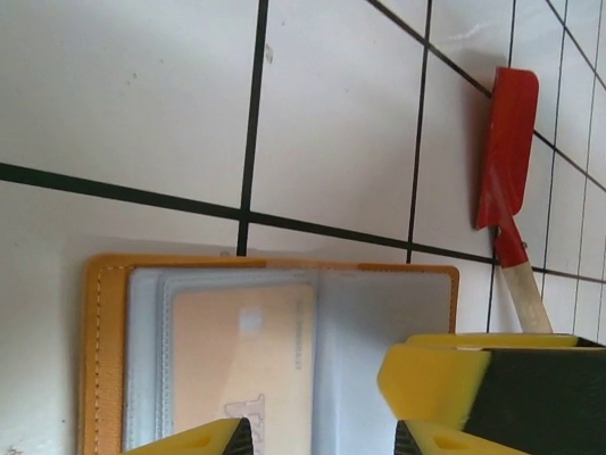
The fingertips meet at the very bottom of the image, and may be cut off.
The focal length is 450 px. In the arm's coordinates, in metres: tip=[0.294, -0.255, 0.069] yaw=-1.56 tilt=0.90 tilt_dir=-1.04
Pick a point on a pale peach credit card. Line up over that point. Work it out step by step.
Pale peach credit card: pixel (240, 353)
Where the gripper would land: (191, 387)
Gap right in the image ≈ 0.016 m
Gap up in the image ≈ 0.008 m
Image right, in the arm's axes = (cos(yaw), sin(yaw)) = (cos(-1.56), sin(-1.56)) = (0.011, -1.000)
Image up, in the arm's axes = (-sin(yaw), cos(yaw)) = (1.000, 0.011)
Move = gap right × image right + gap up × image up = 0.016 × (0.011, -1.000) + 0.008 × (1.000, 0.011) = (0.008, -0.016) m
New position = tip + move = (0.294, -0.255) + (0.008, -0.016) = (0.302, -0.271) m
Length of the move = √(0.008² + (-0.016)²) = 0.018 m
Lined up before the move (within 0.02 m)? 0.018 < 0.02, so yes
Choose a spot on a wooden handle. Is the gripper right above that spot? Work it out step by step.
Wooden handle: pixel (526, 298)
Where the gripper would land: (191, 387)
Gap right in the image ≈ 0.227 m
Gap up in the image ≈ 0.009 m
Image right, in the arm's axes = (cos(yaw), sin(yaw)) = (cos(-1.56), sin(-1.56)) = (0.011, -1.000)
Image up, in the arm's axes = (-sin(yaw), cos(yaw)) = (1.000, 0.011)
Move = gap right × image right + gap up × image up = 0.227 × (0.011, -1.000) + 0.009 × (1.000, 0.011) = (0.011, -0.227) m
New position = tip + move = (0.294, -0.255) + (0.011, -0.227) = (0.305, -0.482) m
Length of the move = √(0.011² + (-0.227)²) = 0.227 m
Lined up (within 0.02 m)? 0.227 ≥ 0.02, so no
